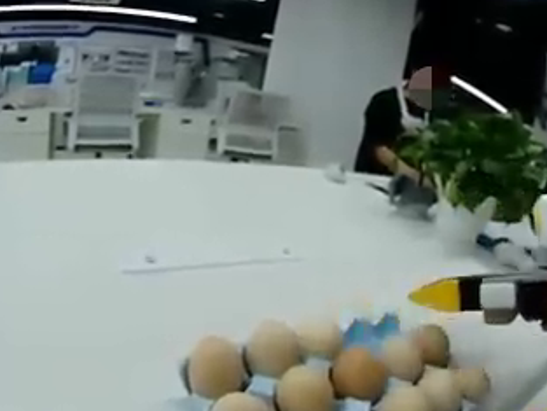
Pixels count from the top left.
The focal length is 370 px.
How far away does pixel (x=186, y=277) sit from the point where this was shot? No need to be exact.
43cm
How far away from the viewer does pixel (x=467, y=207) sit? No need to be exact.
74cm
Camera-to-pixel (x=453, y=389) range? No need to be exact.
23cm
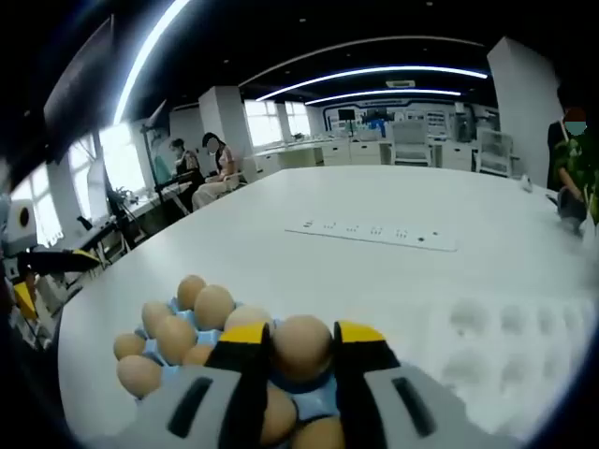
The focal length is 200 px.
How far away does pixel (x=372, y=242) sit from the point where this was shot? No need to be exact.
28cm
How far away from the viewer does pixel (x=230, y=234) sit? No need to be exact.
40cm
Camera-to-pixel (x=299, y=124) range? No need to be exact.
582cm
